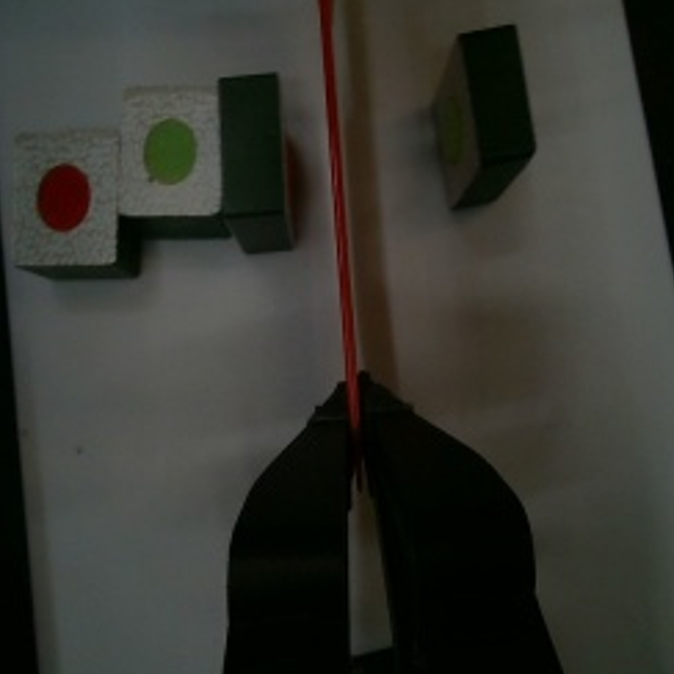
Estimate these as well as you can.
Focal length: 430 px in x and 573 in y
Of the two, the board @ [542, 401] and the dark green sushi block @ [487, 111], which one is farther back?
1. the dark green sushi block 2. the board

2

